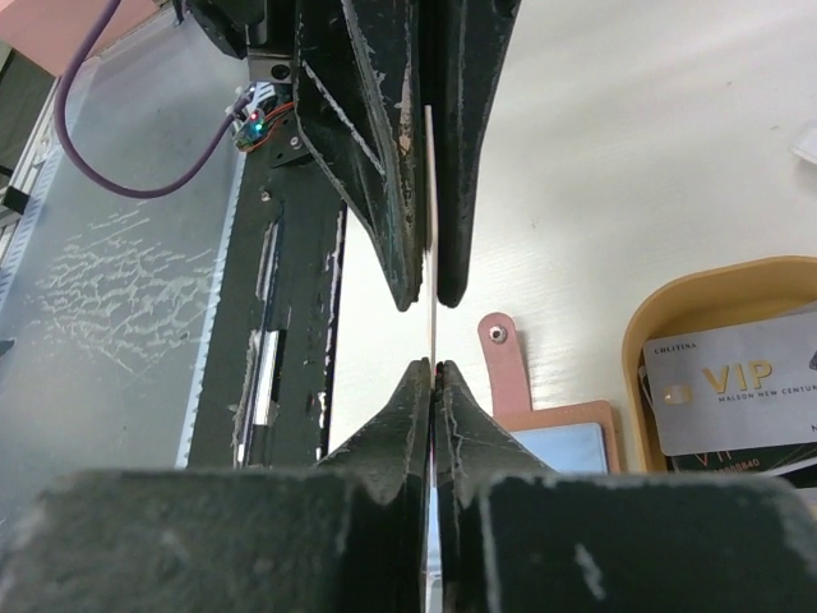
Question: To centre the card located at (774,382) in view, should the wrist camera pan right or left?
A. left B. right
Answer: B. right

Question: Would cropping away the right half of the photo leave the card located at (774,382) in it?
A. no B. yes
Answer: A. no

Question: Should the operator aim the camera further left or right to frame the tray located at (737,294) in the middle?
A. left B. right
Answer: B. right

